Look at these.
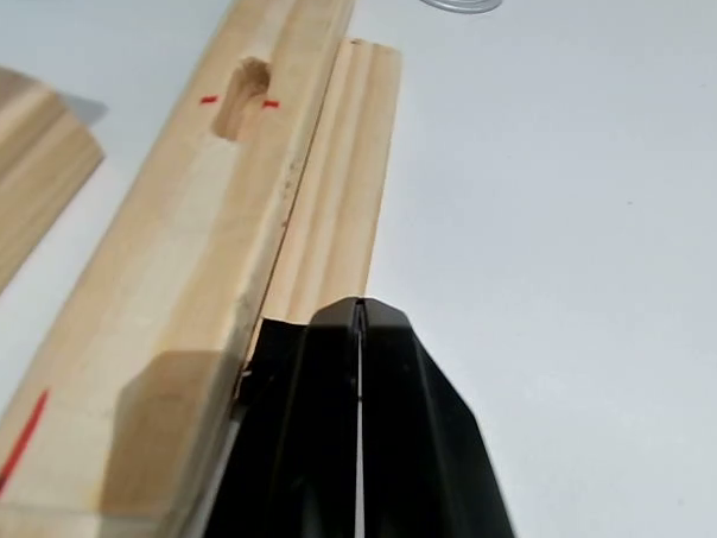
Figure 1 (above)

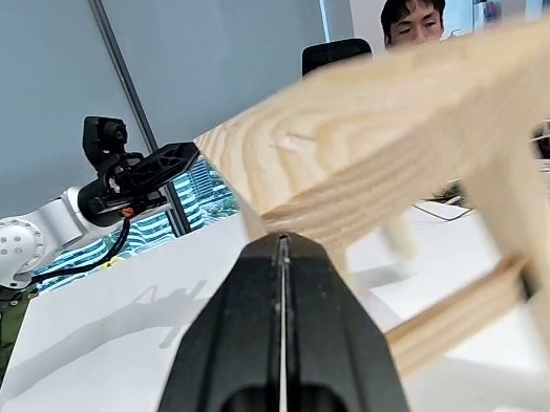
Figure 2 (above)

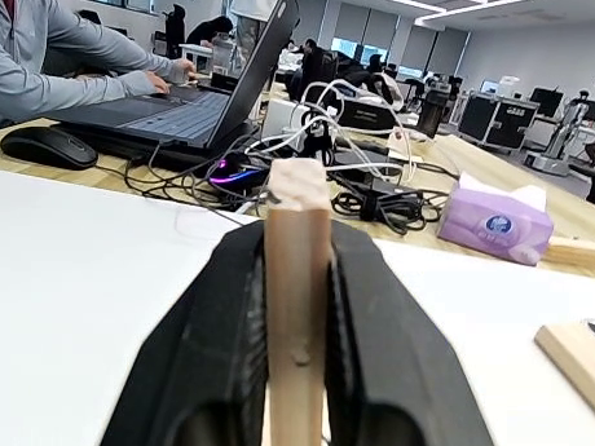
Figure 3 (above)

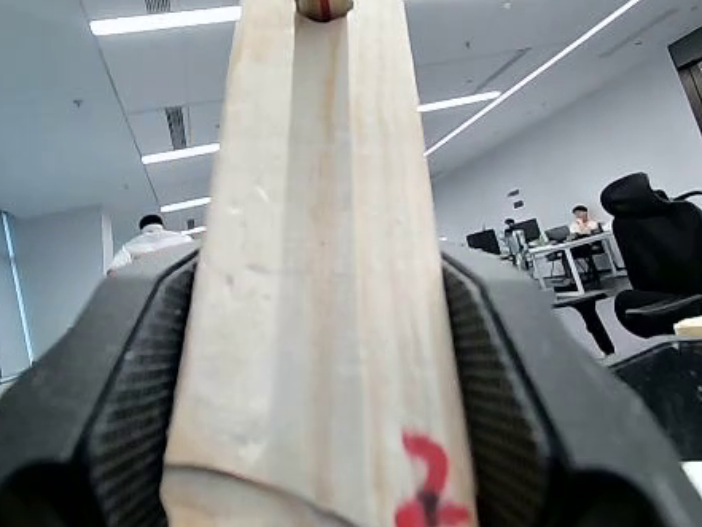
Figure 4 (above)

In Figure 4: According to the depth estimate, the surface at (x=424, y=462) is 6.5cm from the camera.
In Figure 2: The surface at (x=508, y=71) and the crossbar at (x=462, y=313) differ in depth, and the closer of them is the surface at (x=508, y=71).
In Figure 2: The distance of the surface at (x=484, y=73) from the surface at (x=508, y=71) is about 0.8cm.
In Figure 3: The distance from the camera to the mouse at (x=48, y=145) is 47.7cm.
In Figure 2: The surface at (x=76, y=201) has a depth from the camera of 33.2cm.
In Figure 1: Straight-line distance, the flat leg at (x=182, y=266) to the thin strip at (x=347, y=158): 7.0cm.
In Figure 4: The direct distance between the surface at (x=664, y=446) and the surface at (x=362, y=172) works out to 5.7cm.
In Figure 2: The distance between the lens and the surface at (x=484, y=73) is 13.0cm.
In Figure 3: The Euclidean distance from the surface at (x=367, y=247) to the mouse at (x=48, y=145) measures 51.9cm.
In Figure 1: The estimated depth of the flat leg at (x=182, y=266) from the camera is 9.1cm.
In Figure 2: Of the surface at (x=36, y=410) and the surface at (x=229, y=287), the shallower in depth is the surface at (x=229, y=287).
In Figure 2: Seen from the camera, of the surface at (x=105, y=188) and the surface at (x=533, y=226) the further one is the surface at (x=105, y=188).
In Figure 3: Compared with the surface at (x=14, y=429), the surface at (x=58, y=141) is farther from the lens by 31.1cm.
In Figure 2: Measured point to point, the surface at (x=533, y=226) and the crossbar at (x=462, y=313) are 5.5cm apart.
